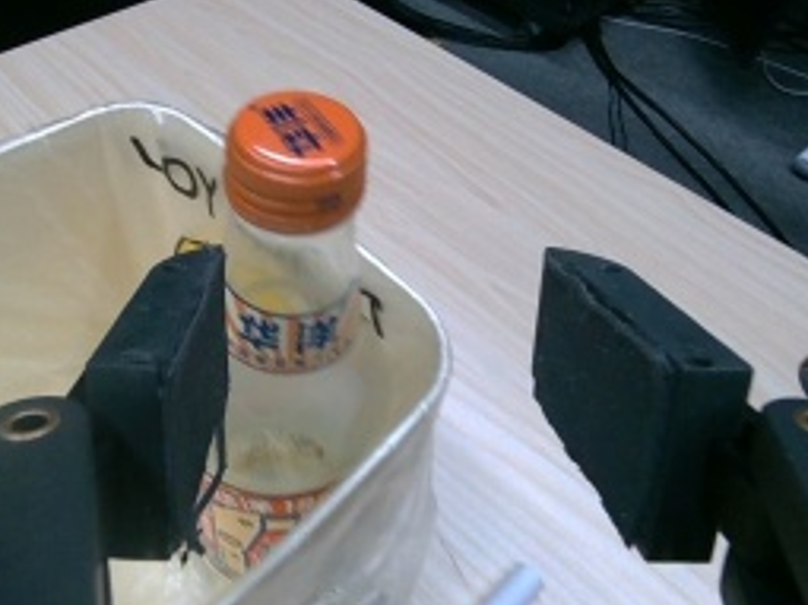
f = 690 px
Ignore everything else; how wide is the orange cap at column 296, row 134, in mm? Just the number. 26
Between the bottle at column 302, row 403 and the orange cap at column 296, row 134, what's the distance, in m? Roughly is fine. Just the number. 0.07
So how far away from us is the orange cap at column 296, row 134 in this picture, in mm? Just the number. 133
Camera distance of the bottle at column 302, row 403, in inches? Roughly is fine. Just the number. 7
